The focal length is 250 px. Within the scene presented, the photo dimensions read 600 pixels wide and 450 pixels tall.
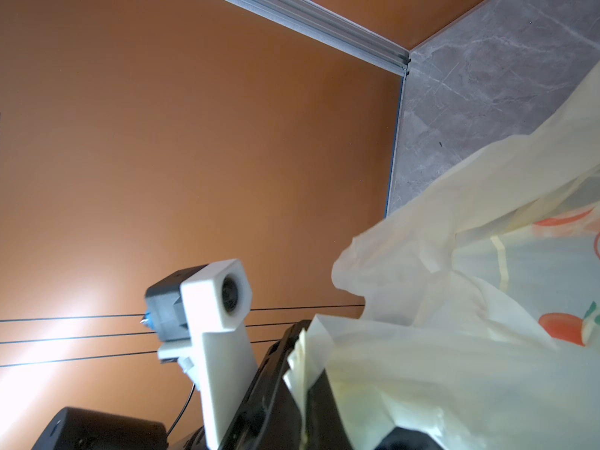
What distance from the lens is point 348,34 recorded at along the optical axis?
0.584m

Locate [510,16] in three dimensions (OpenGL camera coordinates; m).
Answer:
(0.348, 0.322, -0.397)

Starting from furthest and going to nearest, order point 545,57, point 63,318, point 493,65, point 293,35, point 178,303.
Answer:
point 293,35
point 63,318
point 493,65
point 545,57
point 178,303

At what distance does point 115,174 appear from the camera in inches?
18.51

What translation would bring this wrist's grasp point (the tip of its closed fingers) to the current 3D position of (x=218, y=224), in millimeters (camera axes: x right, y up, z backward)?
(-175, 49, -446)

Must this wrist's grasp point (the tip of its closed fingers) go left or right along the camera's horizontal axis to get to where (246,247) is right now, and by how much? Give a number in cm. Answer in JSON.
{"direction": "left", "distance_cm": 11.9}

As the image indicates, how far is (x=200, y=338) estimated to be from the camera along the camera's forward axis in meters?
0.133

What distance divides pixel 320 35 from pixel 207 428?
2.227 feet

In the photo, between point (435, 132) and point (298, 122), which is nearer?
point (435, 132)

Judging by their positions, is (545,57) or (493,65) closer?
(545,57)

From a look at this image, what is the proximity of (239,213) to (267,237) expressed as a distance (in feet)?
0.269

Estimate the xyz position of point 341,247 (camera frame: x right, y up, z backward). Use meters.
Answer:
(0.106, -0.052, -0.651)

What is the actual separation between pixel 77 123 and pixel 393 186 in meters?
0.650

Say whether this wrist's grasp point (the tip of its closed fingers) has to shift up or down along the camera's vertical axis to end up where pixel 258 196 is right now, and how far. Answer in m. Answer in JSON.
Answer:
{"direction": "up", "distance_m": 0.108}

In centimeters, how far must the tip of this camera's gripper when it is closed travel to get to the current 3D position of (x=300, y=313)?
55.6

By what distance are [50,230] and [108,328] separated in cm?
19.1

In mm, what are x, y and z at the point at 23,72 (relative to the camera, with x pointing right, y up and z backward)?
(-445, 232, -414)

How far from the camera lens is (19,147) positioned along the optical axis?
42.2cm

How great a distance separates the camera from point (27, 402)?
46.0 cm

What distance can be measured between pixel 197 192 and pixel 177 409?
429 mm

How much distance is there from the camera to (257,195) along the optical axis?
1.855 ft

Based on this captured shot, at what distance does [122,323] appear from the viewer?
1.632 ft

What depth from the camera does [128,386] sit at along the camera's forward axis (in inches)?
20.21

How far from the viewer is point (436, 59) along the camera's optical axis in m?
0.530

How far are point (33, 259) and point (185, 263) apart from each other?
23.3 cm

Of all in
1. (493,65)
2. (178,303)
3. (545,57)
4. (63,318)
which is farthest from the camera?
(63,318)
